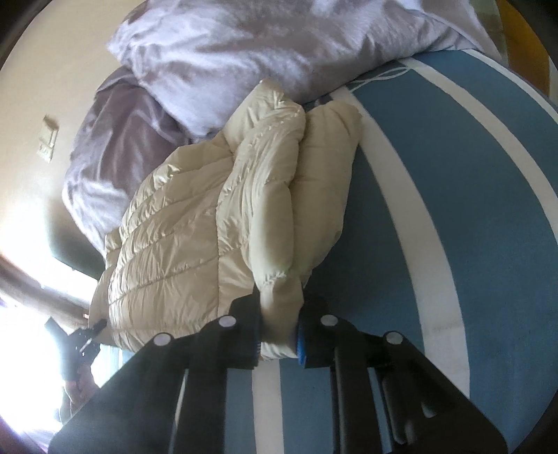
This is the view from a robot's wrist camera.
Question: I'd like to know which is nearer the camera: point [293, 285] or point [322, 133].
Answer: point [293, 285]

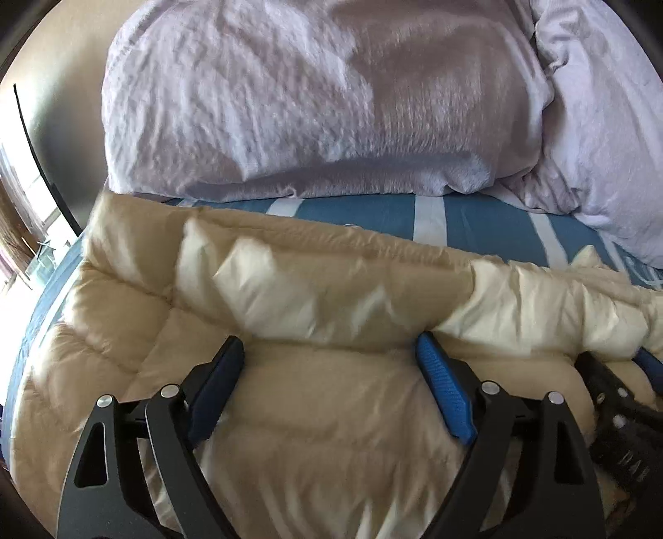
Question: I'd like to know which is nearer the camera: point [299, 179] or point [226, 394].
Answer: point [226, 394]

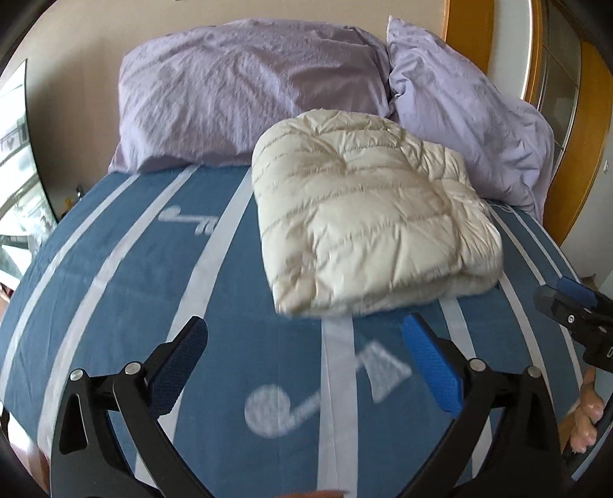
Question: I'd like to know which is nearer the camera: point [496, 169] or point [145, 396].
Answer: point [145, 396]

